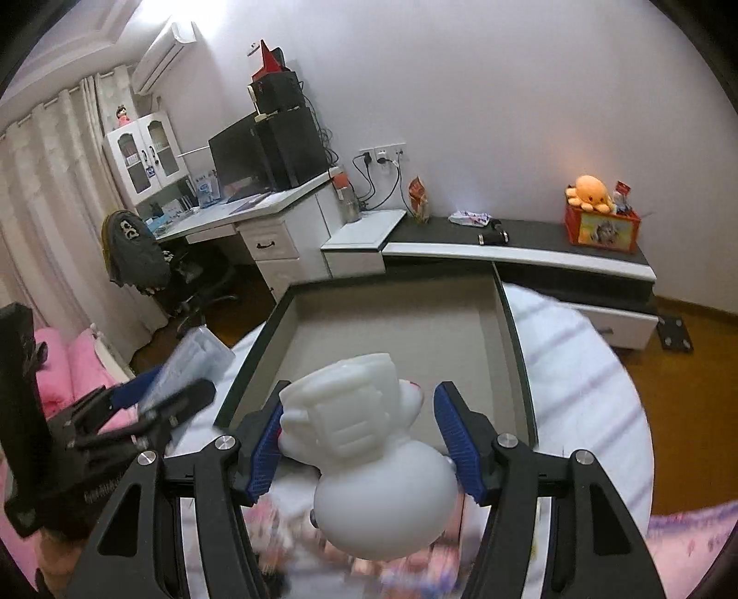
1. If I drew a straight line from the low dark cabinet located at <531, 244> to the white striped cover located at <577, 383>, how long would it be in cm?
90.3
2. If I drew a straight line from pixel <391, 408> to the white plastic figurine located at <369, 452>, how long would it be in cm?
1.7
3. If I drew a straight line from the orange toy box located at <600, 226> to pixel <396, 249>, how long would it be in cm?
85.2
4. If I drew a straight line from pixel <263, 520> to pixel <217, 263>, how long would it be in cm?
194.7
